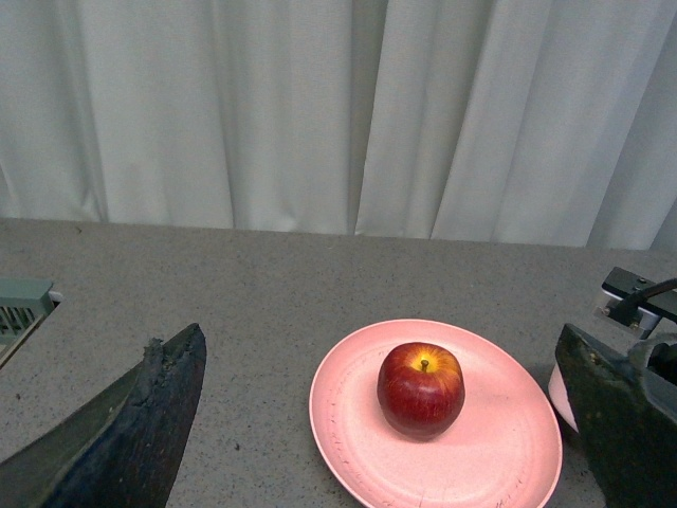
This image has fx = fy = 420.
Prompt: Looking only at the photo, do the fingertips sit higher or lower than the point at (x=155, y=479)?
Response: The fingertips are higher in the photo.

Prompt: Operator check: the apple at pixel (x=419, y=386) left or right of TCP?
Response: right

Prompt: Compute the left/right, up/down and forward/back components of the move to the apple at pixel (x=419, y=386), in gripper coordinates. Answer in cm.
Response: It's 5.8 centimeters right, 19.8 centimeters down and 17.1 centimeters forward.

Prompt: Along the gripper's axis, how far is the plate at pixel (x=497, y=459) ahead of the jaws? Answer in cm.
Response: 15.5 centimeters or so.

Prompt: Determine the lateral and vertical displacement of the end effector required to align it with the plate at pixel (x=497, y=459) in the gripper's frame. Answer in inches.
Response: Move 5.2 inches right and 10.7 inches down.

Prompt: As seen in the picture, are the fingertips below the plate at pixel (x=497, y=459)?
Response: No.

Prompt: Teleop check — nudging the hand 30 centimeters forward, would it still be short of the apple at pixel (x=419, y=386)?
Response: no

